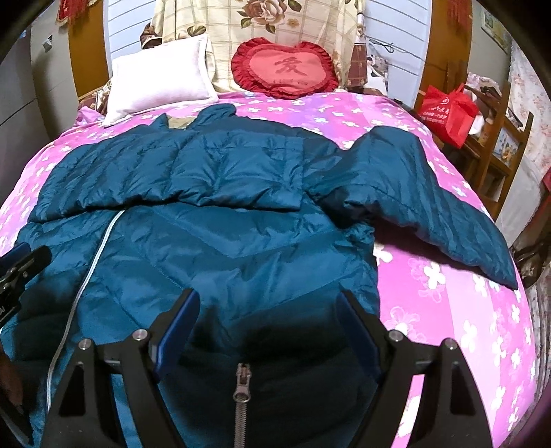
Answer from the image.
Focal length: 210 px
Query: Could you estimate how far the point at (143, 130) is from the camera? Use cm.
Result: I'd say 33.3 centimetres.
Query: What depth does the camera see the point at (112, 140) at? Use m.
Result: About 0.301 metres.
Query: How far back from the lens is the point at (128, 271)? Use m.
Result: Roughly 0.151 metres from the viewpoint.
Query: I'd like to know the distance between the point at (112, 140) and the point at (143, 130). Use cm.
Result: roughly 6.9 centimetres
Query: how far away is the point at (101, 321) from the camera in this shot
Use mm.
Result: The point at (101, 321) sits about 119 millimetres away.
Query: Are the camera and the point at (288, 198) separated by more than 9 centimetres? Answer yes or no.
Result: yes
